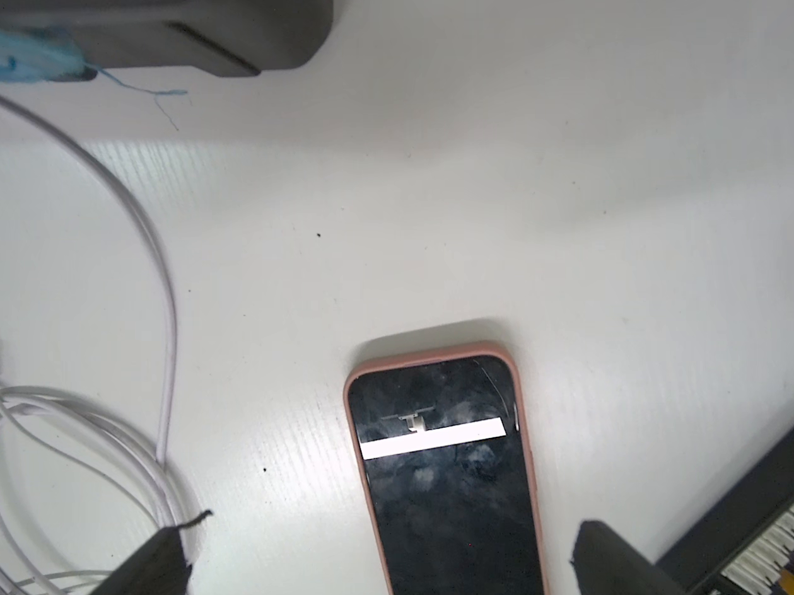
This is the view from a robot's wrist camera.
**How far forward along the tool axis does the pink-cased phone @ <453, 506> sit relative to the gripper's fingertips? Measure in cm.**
7.1 centimetres.

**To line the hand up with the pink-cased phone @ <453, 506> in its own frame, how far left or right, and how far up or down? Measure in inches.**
Right by 1.3 inches / down by 2.7 inches.

